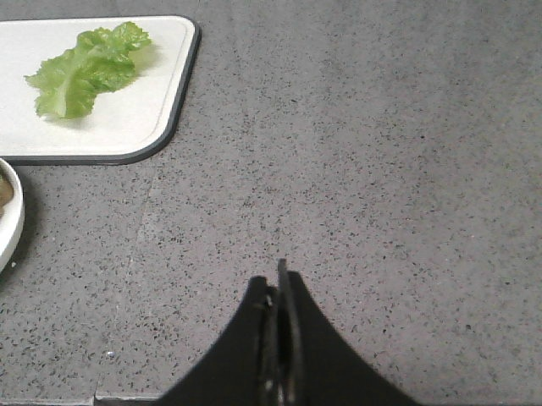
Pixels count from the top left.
How far is the plate at (x=130, y=123) beyond where the jaws currently end, along the gripper axis?
1. 54.6cm
2. 100.6cm
3. 16.1cm
4. 29.7cm
Answer: 4
Left or right of the gripper: the plate at (x=130, y=123)?
1. right
2. left
Answer: 2
